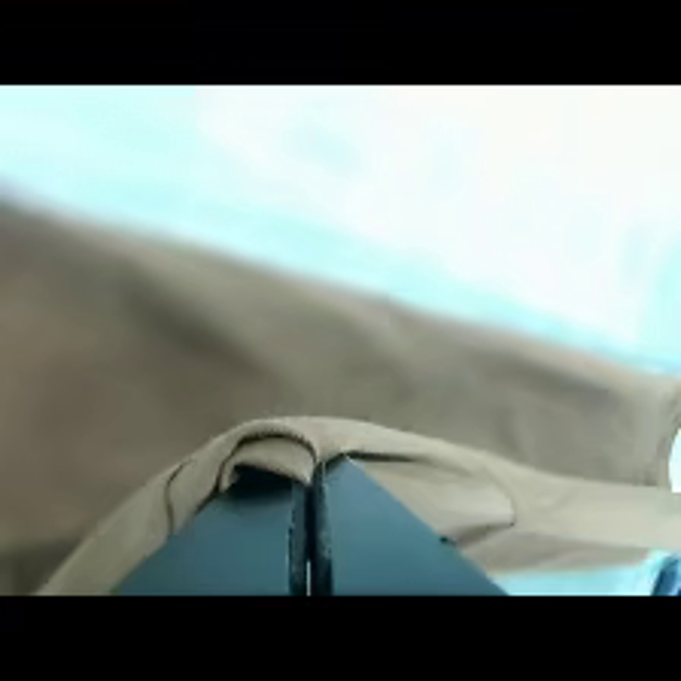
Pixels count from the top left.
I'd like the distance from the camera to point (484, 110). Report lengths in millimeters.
347 mm

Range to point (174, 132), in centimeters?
23.8 cm

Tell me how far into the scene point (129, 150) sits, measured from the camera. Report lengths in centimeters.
22.9 cm

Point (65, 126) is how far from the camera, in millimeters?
214 mm

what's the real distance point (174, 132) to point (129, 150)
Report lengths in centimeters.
1.8 cm

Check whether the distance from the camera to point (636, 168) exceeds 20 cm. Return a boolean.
True

